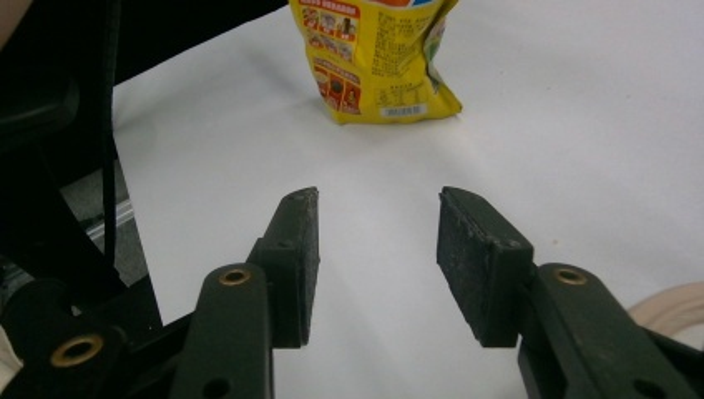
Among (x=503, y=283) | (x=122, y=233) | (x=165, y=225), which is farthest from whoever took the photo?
(x=122, y=233)

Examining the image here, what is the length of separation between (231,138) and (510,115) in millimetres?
229

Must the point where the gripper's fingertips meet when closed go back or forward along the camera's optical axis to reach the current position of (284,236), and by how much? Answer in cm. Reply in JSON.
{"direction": "back", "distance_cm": 3.3}

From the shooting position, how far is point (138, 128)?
1.136 feet

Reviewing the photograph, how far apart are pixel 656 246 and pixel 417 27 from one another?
0.180 metres

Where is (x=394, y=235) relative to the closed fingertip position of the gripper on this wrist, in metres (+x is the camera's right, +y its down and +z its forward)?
(0.018, 0.016, 0.118)

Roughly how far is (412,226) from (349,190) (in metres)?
0.054

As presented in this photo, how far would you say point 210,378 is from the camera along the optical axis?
0.049m

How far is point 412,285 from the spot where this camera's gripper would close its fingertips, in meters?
0.108

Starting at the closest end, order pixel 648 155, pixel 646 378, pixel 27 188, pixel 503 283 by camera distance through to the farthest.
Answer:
pixel 646 378
pixel 503 283
pixel 648 155
pixel 27 188

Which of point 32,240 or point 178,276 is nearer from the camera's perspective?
point 178,276

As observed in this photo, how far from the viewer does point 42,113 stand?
0.261 meters

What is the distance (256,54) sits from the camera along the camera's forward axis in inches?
15.16

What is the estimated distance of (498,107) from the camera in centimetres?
27.7

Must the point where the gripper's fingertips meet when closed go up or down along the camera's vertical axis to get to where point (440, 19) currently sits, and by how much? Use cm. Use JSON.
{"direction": "up", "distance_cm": 11.7}

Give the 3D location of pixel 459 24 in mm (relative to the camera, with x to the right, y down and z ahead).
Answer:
(105, -171, 351)

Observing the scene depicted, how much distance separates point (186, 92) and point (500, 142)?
303 mm

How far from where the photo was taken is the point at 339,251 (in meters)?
0.231

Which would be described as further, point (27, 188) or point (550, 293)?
point (27, 188)

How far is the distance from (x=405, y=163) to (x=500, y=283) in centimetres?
19.5

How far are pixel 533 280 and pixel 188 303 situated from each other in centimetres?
21.9

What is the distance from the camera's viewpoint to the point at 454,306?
197 millimetres

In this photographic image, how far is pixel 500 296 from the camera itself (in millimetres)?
73

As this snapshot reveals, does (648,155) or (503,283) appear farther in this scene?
(648,155)

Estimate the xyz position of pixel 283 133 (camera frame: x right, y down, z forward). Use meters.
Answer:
(-0.058, -0.055, 0.307)

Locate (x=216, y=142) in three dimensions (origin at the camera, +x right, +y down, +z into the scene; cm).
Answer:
(-11.8, -5.0, 31.6)

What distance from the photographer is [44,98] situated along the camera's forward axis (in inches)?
10.55
